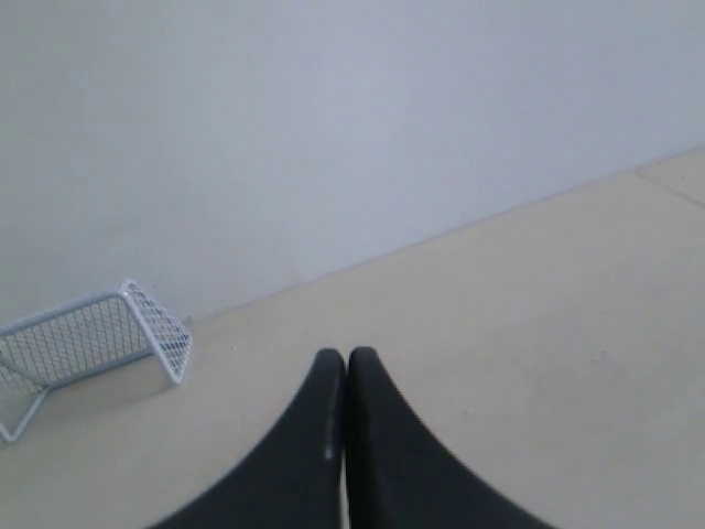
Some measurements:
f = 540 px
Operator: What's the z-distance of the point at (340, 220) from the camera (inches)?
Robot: Somewhere near 26.2in.
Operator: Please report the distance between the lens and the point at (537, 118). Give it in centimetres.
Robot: I'd say 63.6cm.
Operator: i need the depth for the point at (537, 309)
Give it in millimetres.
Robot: The camera is 504mm from the point at (537, 309).
